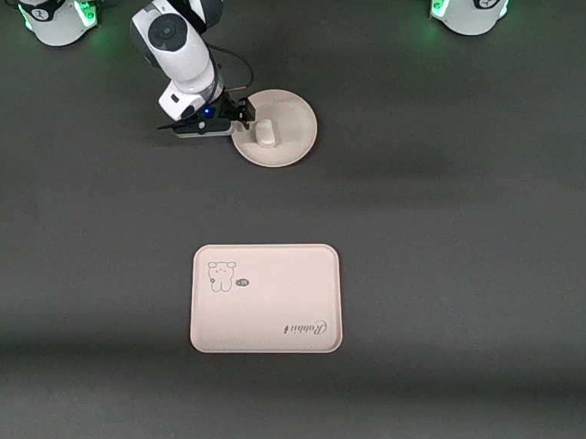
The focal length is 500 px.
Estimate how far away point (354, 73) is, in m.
1.205
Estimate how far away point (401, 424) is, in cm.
93.5
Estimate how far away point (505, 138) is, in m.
1.127
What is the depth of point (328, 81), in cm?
119.8
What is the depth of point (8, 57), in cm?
126.5
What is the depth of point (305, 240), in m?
1.067
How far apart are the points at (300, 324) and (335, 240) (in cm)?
19.2
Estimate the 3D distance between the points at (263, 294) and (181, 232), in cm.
22.3
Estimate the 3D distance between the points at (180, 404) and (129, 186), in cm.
47.5
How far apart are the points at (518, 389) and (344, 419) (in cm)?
33.5
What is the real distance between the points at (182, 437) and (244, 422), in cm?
12.0
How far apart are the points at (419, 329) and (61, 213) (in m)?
0.802
